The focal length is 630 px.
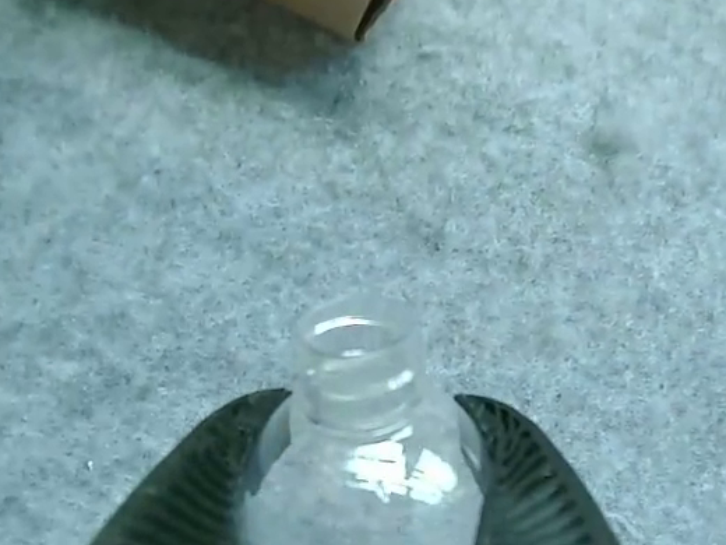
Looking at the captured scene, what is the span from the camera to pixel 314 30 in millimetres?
184

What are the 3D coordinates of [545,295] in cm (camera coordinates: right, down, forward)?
(5.7, 0.7, 19.5)

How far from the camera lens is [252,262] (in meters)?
0.18

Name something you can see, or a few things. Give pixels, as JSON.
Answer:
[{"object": "uncapped bottle", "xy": [351, 491]}]

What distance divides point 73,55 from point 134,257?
56mm

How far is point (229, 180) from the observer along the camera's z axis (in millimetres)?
179

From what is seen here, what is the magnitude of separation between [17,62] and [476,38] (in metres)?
0.13

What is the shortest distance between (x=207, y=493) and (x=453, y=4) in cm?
15.8

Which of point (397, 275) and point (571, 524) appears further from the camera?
point (397, 275)

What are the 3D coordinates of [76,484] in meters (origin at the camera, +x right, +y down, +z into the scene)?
(-0.076, 0.056, 0.171)

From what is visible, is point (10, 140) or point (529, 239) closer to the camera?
point (10, 140)

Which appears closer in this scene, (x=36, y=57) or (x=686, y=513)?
(x=36, y=57)

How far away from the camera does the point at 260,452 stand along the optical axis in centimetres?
10.7

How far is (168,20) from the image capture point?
177 mm

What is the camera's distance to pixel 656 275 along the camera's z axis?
0.20 m

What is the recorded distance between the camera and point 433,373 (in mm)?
188

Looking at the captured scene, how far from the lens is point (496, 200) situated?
193 millimetres

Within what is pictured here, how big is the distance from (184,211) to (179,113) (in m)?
0.03
